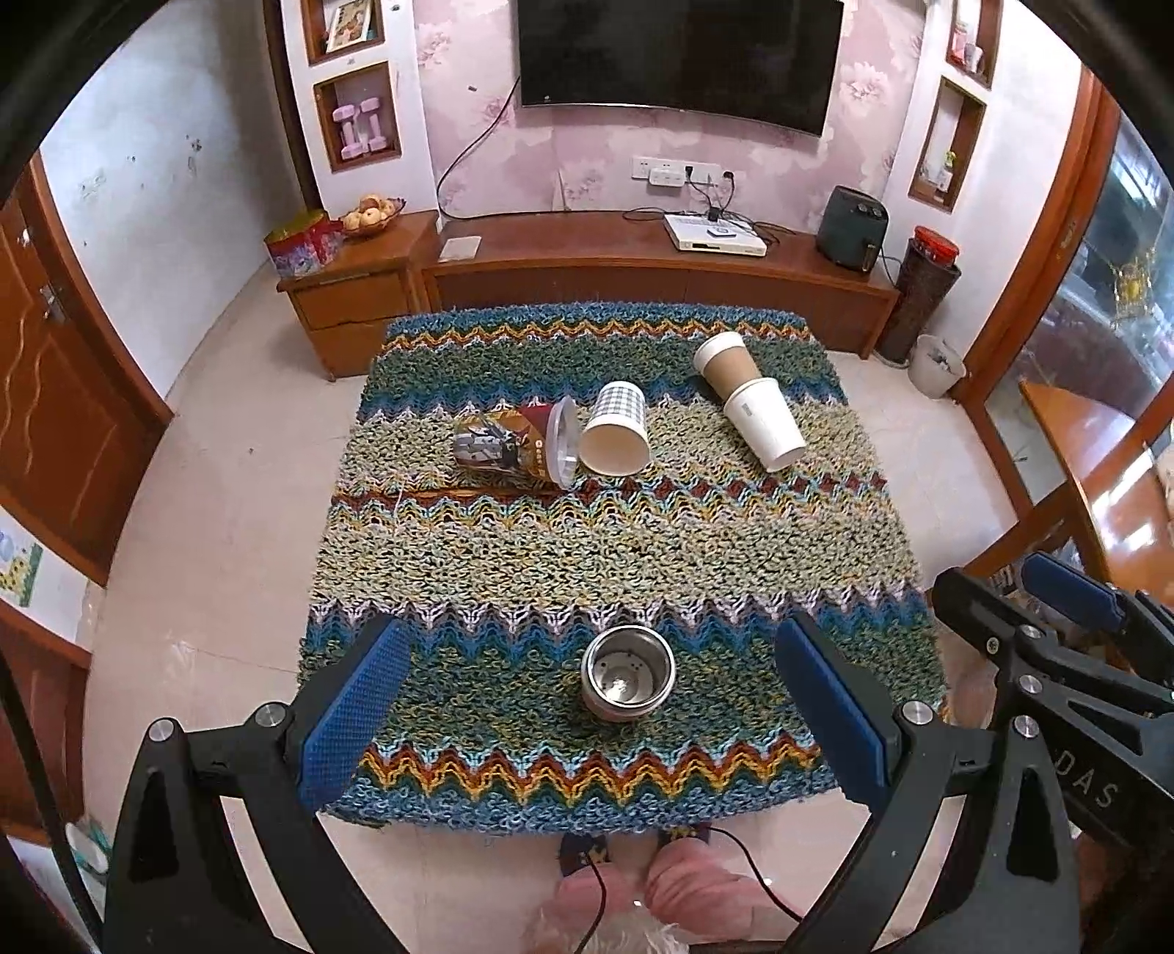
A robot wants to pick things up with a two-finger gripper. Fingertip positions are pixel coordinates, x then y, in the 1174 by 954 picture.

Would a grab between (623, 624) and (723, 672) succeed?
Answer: No

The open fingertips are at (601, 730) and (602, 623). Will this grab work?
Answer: Yes

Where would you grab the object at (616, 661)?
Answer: [[575, 649], [678, 702]]

